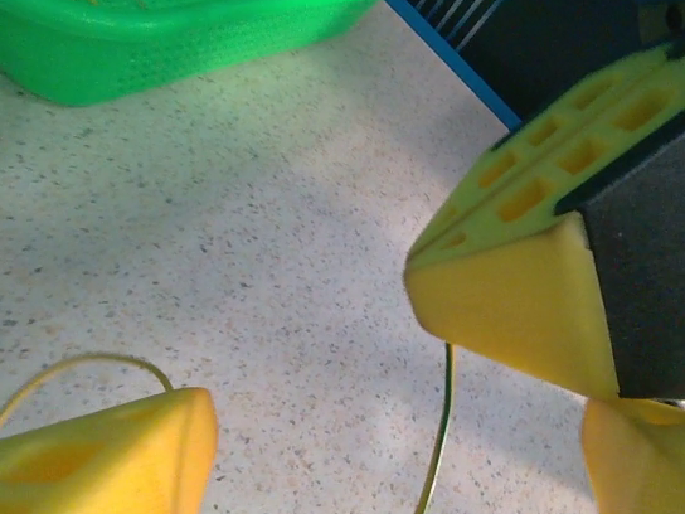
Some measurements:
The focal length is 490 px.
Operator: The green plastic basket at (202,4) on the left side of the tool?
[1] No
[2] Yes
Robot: [2] Yes
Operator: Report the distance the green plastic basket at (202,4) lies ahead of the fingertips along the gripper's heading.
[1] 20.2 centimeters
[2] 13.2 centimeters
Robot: [1] 20.2 centimeters
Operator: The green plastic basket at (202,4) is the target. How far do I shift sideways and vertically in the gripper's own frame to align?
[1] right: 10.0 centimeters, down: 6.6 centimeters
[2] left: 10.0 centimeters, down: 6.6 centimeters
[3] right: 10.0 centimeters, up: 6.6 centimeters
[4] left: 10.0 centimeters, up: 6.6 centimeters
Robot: [4] left: 10.0 centimeters, up: 6.6 centimeters
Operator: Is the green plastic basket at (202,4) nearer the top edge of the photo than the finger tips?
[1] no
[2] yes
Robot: [2] yes
